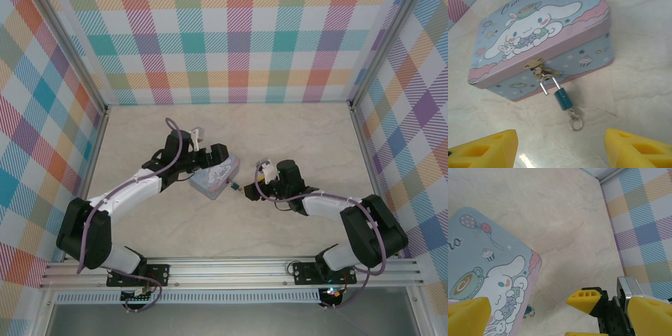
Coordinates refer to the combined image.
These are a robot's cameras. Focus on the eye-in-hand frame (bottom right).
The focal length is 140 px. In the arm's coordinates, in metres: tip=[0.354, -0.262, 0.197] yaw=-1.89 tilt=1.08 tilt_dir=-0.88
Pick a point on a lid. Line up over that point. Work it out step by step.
Lid: pixel (483, 273)
Spot straight below the gripper: (498, 306)
Offset right in the picture ≈ -0.023 m
Offset up in the picture ≈ 0.035 m
Picture right, in the arm's axes = (cos(yaw), sin(yaw)) = (cos(-1.89), sin(-1.89)) = (-0.314, -0.949)
Picture up, in the arm's axes = (-sin(yaw), cos(yaw)) = (0.949, -0.314)
Move = offset right · picture right + offset up · picture up = -0.023 · (-0.314, -0.949) + 0.035 · (0.949, -0.314) = (0.040, 0.011) m
Target = tip + move = (0.354, -0.262) + (0.040, 0.011) = (0.394, -0.251) m
Length of the move = √(0.040² + 0.011²) = 0.041 m
Already lined up (within 0.02 m)? 0.041 ≥ 0.02, so no
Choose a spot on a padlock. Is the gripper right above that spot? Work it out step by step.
Padlock: pixel (529, 310)
Spot straight below the gripper: (498, 306)
Offset right in the picture ≈ 0.085 m
Offset up in the picture ≈ -0.005 m
Picture right, in the arm's axes = (cos(yaw), sin(yaw)) = (cos(-1.89), sin(-1.89)) = (-0.314, -0.949)
Picture up, in the arm's axes = (-sin(yaw), cos(yaw)) = (0.949, -0.314)
Move = offset right · picture right + offset up · picture up = 0.085 · (-0.314, -0.949) + (-0.005) · (0.949, -0.314) = (-0.031, -0.079) m
Target = tip + move = (0.354, -0.262) + (-0.031, -0.079) = (0.323, -0.341) m
Length of the move = √((-0.031)² + (-0.079)²) = 0.085 m
Lined up (within 0.02 m)? 0.085 ≥ 0.02, so no
